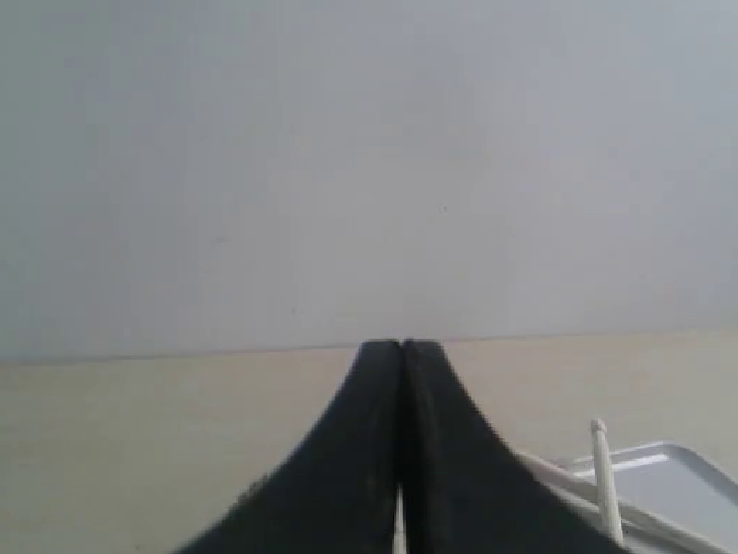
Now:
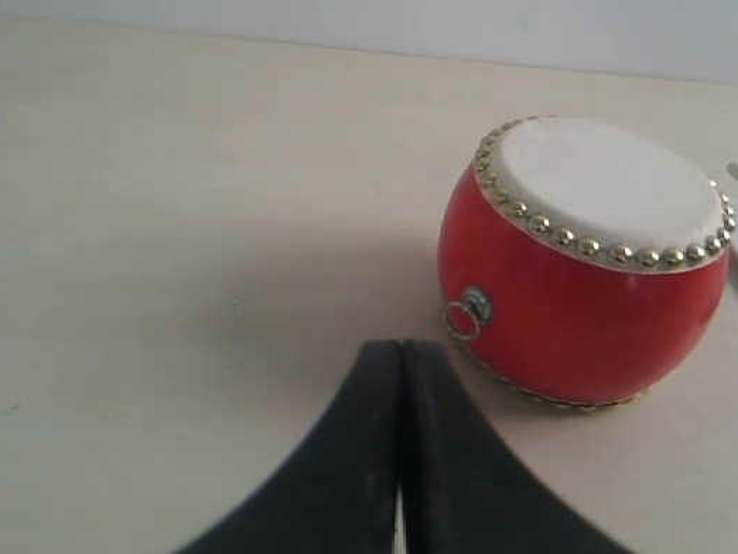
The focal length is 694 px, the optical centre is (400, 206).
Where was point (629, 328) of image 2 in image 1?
out of view
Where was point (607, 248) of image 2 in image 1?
out of view
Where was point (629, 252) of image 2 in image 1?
out of view
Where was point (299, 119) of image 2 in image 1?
[51, 466]
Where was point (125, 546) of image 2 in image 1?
out of view
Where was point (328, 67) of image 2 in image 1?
[89, 389]
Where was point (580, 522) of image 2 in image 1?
on the gripper
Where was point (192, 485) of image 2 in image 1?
out of view
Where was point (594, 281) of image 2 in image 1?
out of view
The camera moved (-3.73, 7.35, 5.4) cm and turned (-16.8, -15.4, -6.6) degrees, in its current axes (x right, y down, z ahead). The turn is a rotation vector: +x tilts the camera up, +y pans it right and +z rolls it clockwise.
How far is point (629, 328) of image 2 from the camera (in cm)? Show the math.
Same point in image 1: out of view, so can't triangulate
Depth ≈ 29.5 cm
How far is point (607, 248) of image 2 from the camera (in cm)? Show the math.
Same point in image 1: out of view, so can't triangulate
Depth ≈ 28.7 cm
